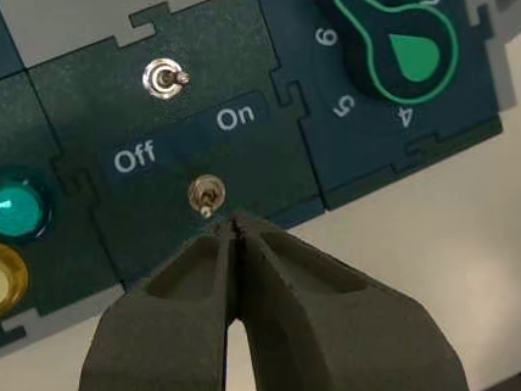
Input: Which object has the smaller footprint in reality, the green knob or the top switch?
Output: top switch
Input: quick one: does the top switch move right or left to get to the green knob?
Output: right
